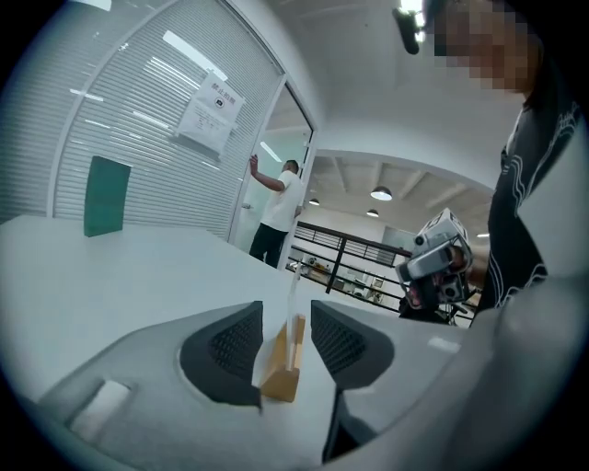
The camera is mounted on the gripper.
point column 177, row 235 camera depth ... 1.8 ft
point column 312, row 136 camera depth ... 5.9 ft
point column 409, row 166 camera depth ... 4.9 ft
point column 225, row 142 camera depth ... 2.6 ft
point column 398, row 200 camera depth ... 16.0 ft
point column 336, row 138 camera depth ... 5.9 ft
line length point column 409, row 166 to point column 177, row 235 ... 8.3 ft
viewer distance to point column 322, row 181 ... 19.0 ft
